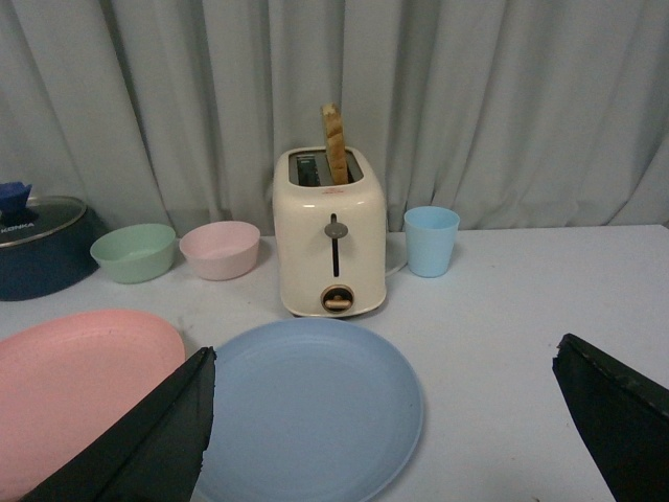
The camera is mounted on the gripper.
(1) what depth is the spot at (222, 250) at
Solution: About 684mm
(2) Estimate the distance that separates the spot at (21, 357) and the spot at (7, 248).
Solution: About 160mm
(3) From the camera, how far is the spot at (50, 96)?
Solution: About 562mm
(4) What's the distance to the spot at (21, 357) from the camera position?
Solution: About 468mm
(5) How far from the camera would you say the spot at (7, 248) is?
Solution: About 539mm
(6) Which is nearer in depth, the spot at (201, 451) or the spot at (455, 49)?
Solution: The spot at (201, 451)
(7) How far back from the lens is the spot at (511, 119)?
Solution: About 607mm
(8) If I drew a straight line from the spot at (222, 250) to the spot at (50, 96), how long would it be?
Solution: About 315mm
